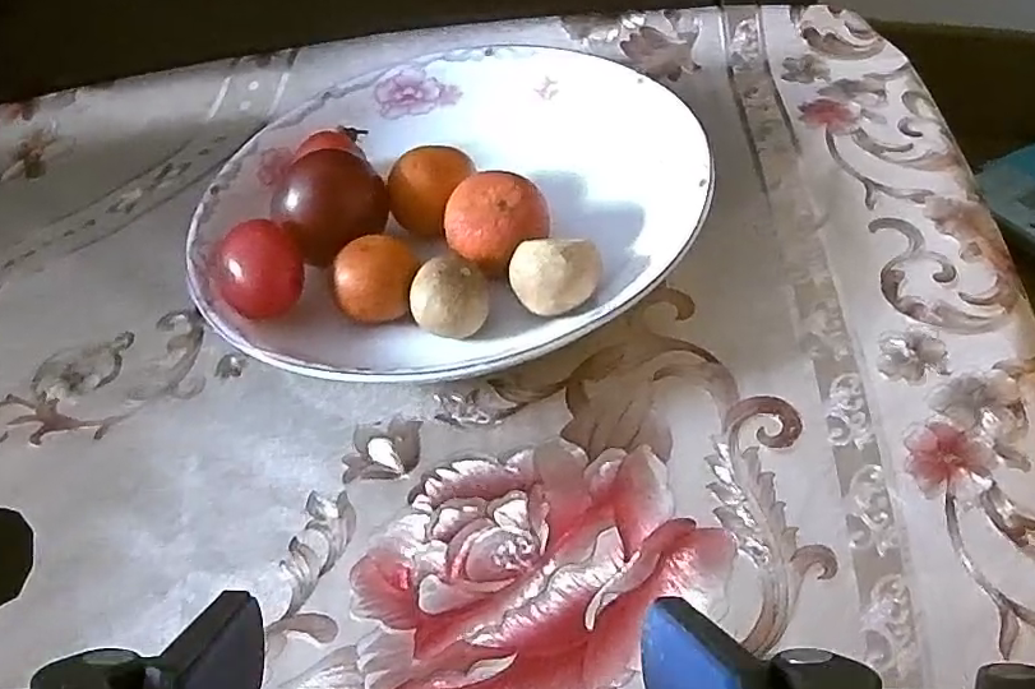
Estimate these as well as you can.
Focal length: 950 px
> Planning a pinch grasp: is the dark tomato narrower than the 2 centimeters finger gap? Format: JSON
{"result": false}
> In three-dimensional space, how far apart are the white floral plate at pixel (631,149) and the dark tomato at pixel (331,204) (cm)? Format: JSON
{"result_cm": 11.2}
